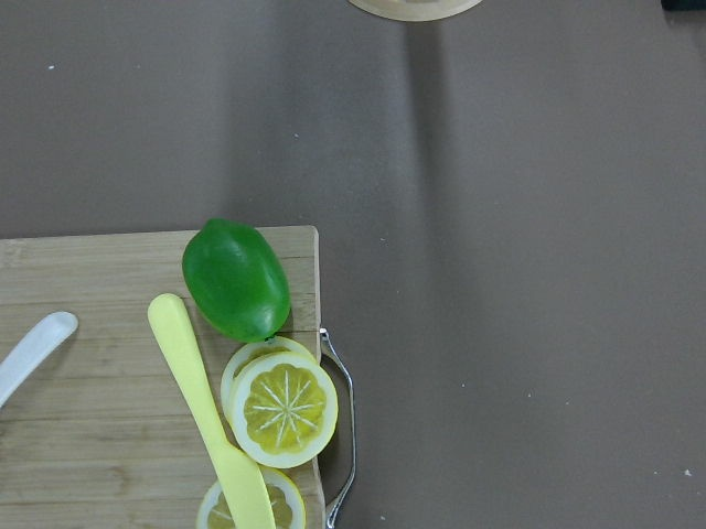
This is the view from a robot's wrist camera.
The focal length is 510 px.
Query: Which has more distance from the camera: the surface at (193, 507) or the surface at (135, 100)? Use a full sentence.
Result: In this photo, of the surface at (135, 100) and the surface at (193, 507), the more distant one is the surface at (135, 100).
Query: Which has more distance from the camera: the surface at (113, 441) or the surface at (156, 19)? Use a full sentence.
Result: In this photo, of the surface at (156, 19) and the surface at (113, 441), the more distant one is the surface at (156, 19).
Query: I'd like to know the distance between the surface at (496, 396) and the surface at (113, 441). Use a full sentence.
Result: A string stretched from the surface at (496, 396) to the surface at (113, 441) would measure 8.8 inches.
